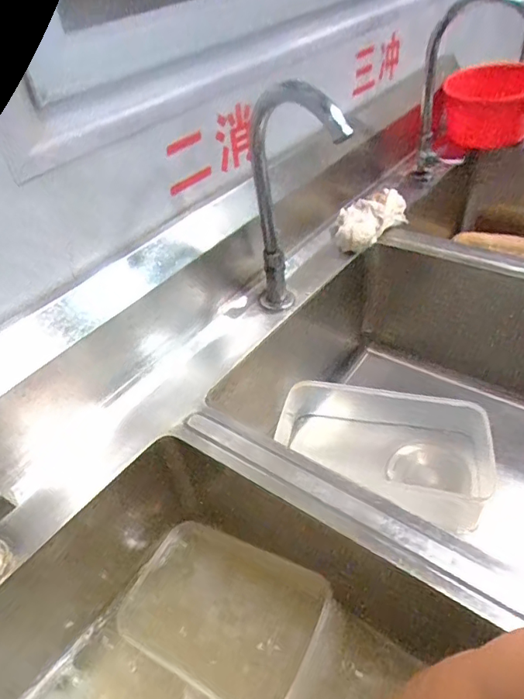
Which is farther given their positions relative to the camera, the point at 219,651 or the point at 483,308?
the point at 483,308

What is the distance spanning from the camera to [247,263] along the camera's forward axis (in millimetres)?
712

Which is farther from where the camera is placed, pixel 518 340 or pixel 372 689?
pixel 518 340

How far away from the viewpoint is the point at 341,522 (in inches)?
17.39

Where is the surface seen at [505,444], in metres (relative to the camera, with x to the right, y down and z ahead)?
(0.351, 0.137, 0.750)

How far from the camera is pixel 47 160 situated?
1.582 feet

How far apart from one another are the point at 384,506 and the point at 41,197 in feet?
1.375

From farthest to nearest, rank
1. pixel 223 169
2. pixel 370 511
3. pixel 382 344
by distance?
pixel 382 344, pixel 223 169, pixel 370 511

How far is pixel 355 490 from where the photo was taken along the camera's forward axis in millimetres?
463

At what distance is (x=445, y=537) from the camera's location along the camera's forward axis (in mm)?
418

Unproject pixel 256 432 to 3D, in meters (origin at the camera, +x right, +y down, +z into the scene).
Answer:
(-0.006, 0.084, 0.523)

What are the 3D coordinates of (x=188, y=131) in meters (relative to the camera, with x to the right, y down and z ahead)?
(-0.087, -0.258, 0.613)

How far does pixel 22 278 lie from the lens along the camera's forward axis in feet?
1.638

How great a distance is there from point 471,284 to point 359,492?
42.9 centimetres

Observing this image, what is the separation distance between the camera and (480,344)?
80.7 centimetres

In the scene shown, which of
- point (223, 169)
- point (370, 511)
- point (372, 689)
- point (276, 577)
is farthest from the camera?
point (223, 169)

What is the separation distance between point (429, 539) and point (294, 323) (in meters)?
0.518

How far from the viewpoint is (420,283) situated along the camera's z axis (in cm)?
80.6

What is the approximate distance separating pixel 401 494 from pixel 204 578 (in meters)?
0.299

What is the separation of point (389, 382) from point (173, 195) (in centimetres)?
47.6

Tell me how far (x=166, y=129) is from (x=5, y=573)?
47.8cm

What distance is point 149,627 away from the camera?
55.1cm
